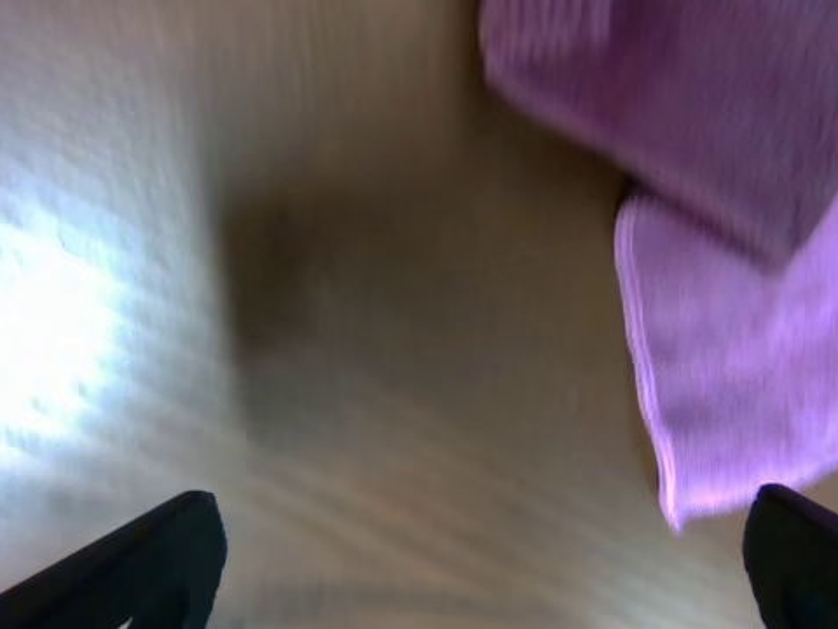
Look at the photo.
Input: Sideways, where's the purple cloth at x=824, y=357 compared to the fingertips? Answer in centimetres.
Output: 12.2 to the right
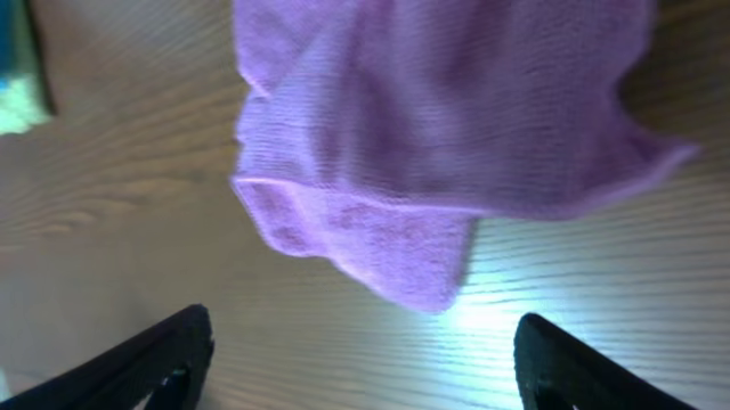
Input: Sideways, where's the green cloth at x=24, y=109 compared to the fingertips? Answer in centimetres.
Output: 30.9 to the left
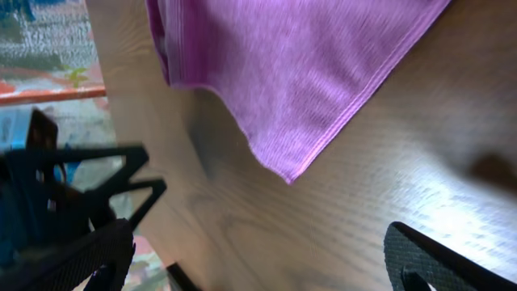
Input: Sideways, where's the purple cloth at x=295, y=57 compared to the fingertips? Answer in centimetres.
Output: 2.3 to the right
